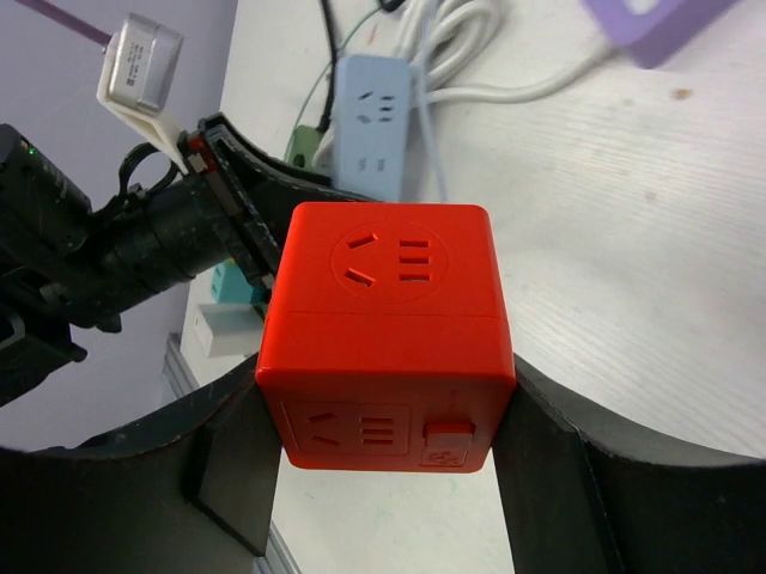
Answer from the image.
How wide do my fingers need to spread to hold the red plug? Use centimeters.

5.7

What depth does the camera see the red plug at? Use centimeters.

10.3

